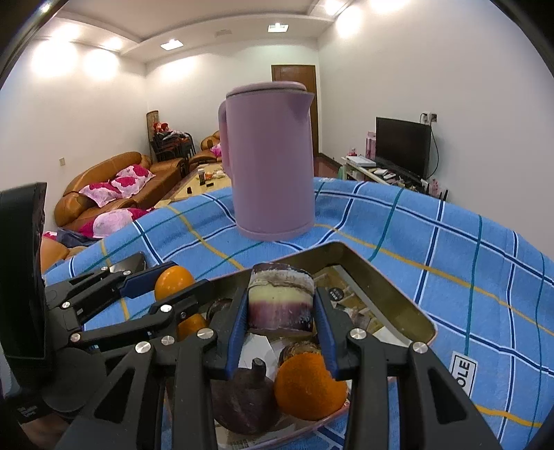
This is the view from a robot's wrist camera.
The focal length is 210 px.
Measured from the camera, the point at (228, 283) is 20 cm away.
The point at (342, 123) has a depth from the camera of 286 cm.
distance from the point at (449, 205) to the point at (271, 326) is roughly 35 cm
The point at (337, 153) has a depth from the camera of 329 cm.
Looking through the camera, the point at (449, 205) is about 27 cm away.
